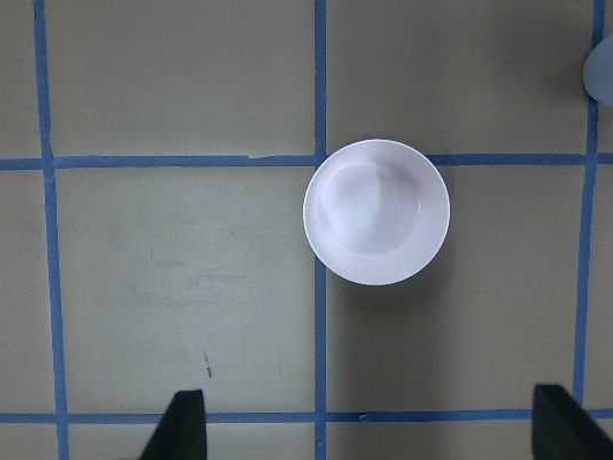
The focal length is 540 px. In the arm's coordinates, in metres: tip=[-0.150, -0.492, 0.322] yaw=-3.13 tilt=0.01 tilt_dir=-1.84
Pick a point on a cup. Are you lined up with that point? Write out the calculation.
Cup: at (375, 209)
Spot straight below the gripper: (336, 237)
Gap right in the picture ≈ 0.035 m
Gap up in the picture ≈ 0.024 m
Picture right, in the arm's axes = (cos(yaw), sin(yaw)) = (cos(-3.13), sin(-3.13)) = (-1.000, -0.012)
Picture up, in the arm's axes = (-sin(yaw), cos(yaw)) = (0.012, -1.000)
Move = gap right · picture right + gap up · picture up = 0.035 · (-1.000, -0.012) + 0.024 · (0.012, -1.000) = (-0.035, -0.024) m
Target = tip + move = (-0.150, -0.492) + (-0.035, -0.024) = (-0.185, -0.516) m
Length of the move = √((-0.035)² + (-0.024)²) = 0.042 m
Lined up (within 0.02 m)? 0.042 ≥ 0.02, so no
